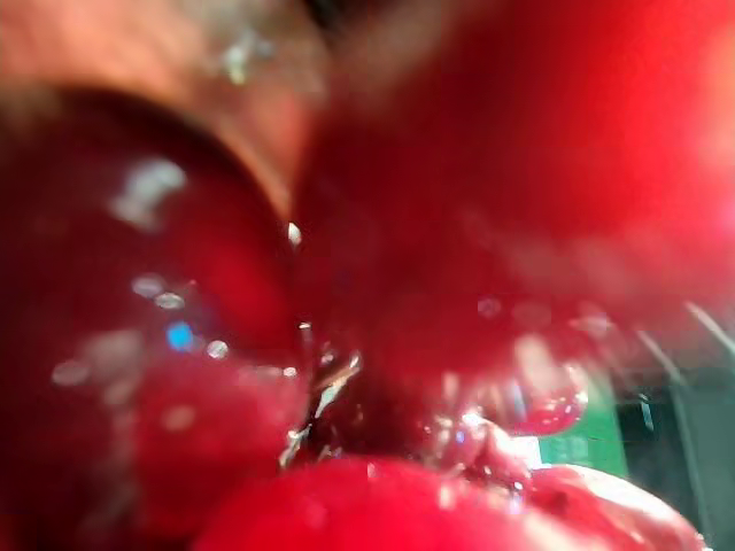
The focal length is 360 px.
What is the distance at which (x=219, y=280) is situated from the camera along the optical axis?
52 mm

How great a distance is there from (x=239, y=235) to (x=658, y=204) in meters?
0.074

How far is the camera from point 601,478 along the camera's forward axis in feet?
0.219

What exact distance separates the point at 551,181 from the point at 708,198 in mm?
36

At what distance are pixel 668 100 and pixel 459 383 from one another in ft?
0.195

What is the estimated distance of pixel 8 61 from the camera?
0.180 feet

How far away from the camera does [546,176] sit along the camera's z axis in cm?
5.4

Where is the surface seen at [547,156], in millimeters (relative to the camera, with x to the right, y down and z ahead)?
(25, -21, 53)

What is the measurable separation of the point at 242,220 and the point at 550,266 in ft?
0.156

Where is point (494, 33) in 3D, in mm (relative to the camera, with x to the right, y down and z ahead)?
(21, -47, 64)

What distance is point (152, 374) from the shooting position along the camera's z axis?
0.198 ft

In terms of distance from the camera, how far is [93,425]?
5.5cm

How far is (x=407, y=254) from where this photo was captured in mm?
58

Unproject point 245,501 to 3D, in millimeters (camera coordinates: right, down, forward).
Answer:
(-17, 26, 46)

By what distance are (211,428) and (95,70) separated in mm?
66

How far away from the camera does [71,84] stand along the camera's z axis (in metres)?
0.061

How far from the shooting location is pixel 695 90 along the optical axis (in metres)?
0.059
